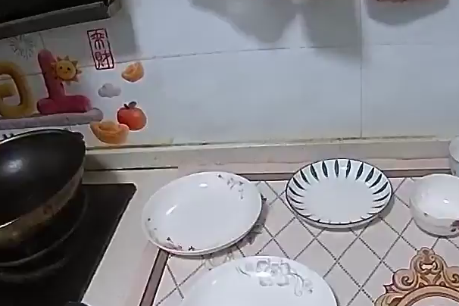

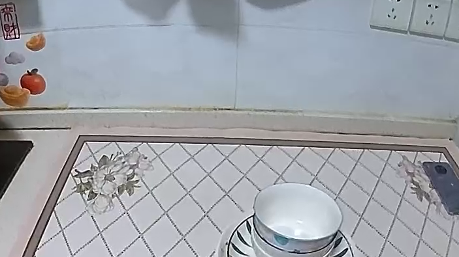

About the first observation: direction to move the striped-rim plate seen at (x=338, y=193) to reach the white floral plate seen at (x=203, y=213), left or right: left
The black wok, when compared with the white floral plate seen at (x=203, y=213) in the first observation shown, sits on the left.
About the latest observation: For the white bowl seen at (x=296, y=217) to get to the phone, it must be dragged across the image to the right.
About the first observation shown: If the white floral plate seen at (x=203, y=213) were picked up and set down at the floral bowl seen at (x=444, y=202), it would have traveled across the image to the right.
